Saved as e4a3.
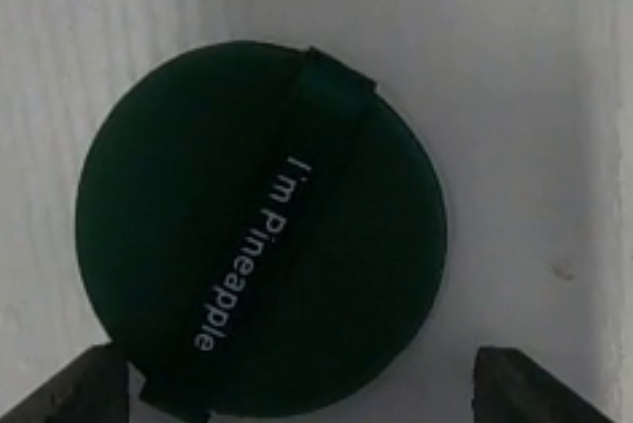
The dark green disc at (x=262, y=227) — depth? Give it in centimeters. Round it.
14 cm
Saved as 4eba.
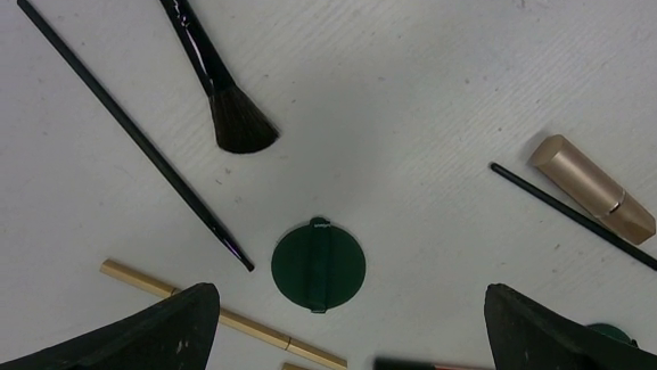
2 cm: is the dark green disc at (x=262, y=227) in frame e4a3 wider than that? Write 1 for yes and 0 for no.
1
